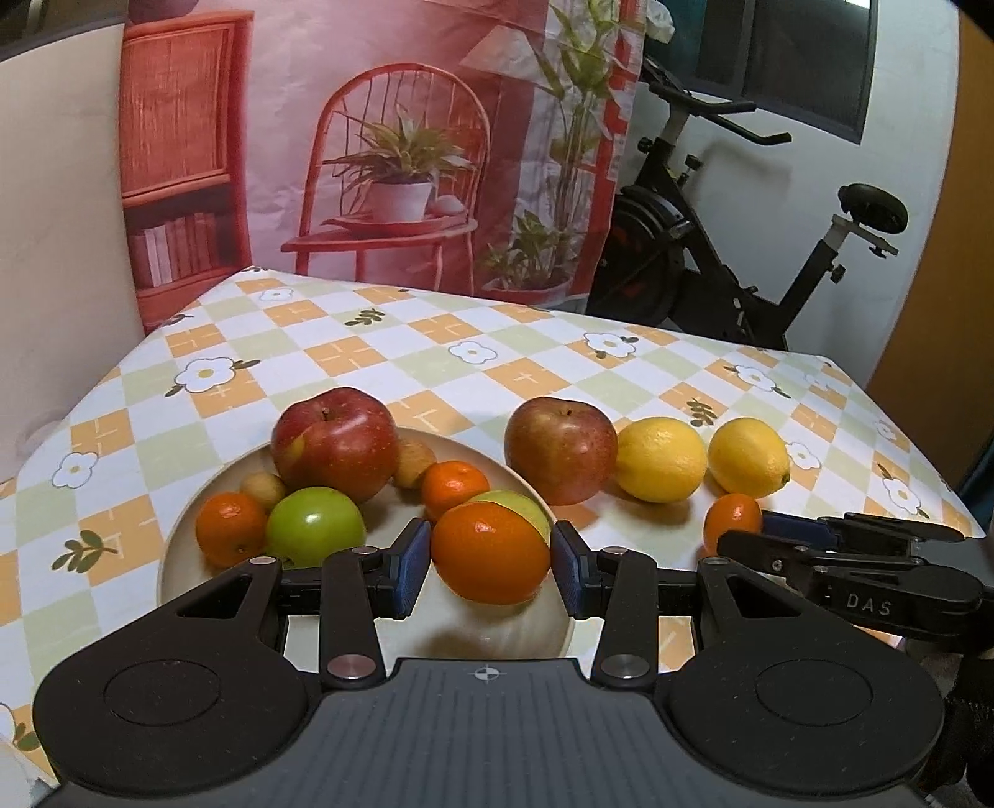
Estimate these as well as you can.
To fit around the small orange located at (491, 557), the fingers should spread 39 millimeters.
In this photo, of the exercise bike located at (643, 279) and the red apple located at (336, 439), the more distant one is the exercise bike.
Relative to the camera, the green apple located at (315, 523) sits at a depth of 183 millimeters.
